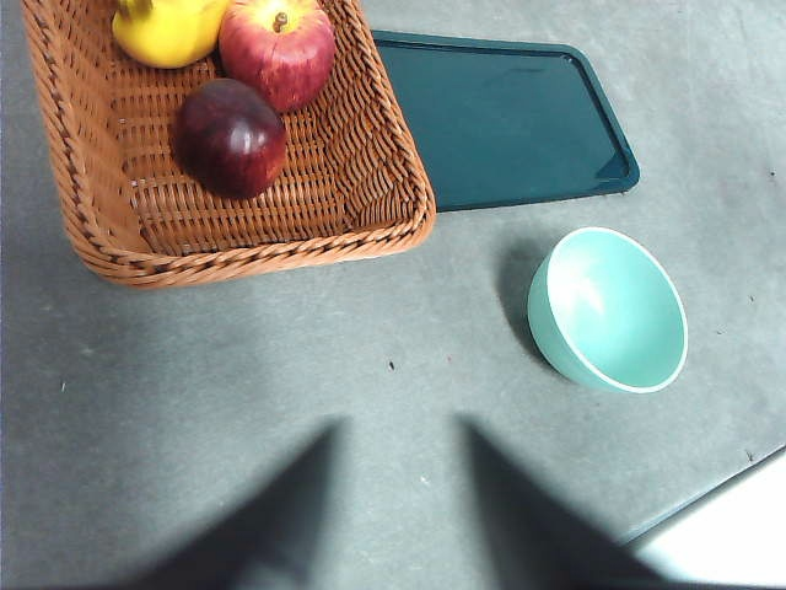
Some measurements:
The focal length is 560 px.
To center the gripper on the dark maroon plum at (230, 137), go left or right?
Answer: left
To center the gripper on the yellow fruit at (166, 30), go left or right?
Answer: left
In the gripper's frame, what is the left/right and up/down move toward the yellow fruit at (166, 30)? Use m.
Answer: left by 0.129 and up by 0.100
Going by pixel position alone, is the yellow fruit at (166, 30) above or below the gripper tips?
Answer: above
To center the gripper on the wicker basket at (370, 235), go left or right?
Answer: left
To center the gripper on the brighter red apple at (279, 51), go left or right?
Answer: left
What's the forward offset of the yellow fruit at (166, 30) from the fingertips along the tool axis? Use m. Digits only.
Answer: 0.229
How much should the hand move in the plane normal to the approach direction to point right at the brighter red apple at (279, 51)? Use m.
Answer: left by 0.072 and up by 0.090
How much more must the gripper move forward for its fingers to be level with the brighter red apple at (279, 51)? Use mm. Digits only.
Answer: 247
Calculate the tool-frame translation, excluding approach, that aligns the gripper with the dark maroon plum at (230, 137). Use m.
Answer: left by 0.093 and up by 0.046
